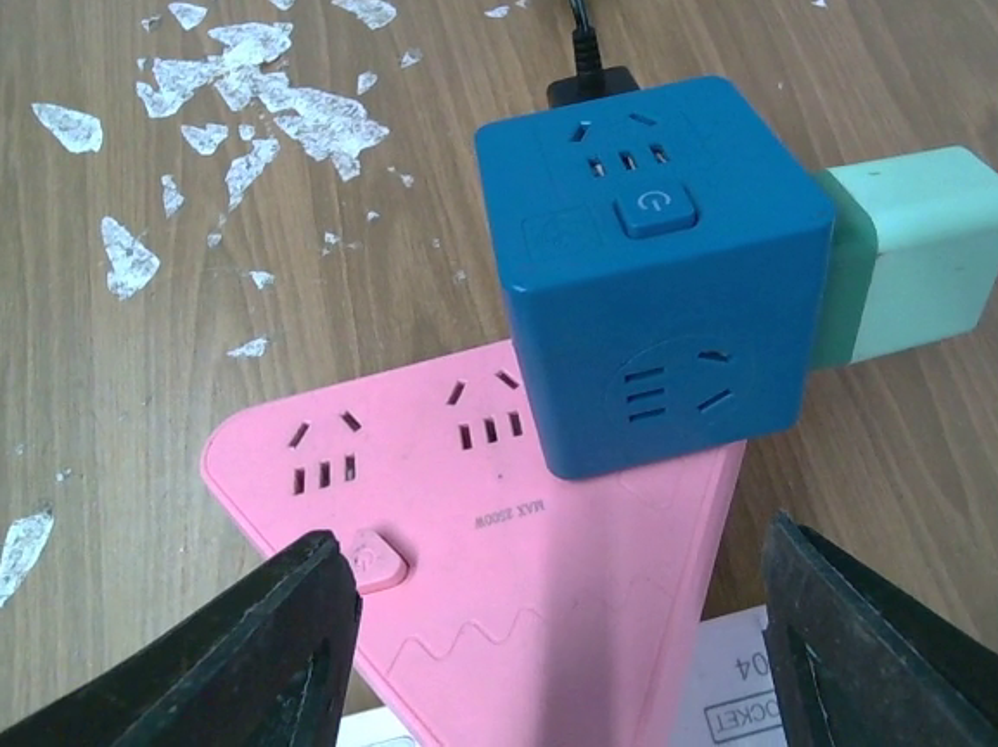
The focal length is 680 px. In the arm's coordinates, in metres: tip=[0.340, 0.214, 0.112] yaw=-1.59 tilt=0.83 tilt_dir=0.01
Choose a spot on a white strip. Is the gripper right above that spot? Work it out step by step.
White strip: at (28, 535)
Going straight down, the gripper lands at: (566, 577)
Gap right in the picture ≈ -0.162 m
Gap up in the picture ≈ 0.014 m
Picture right, in the arm's axes = (cos(yaw), sin(yaw)) = (cos(-1.59), sin(-1.59)) = (-0.019, -1.000)
Picture up, in the arm's axes = (-sin(yaw), cos(yaw)) = (1.000, -0.019)
Move = gap right · picture right + gap up · picture up = -0.162 · (-0.019, -1.000) + 0.014 · (1.000, -0.019) = (0.017, 0.162) m
New position = tip + move = (0.340, 0.214) + (0.017, 0.162) = (0.357, 0.376) m
Distance to move = √(0.017² + 0.162²) = 0.163 m
Lined up (within 0.02 m)? 0.163 ≥ 0.02, so no
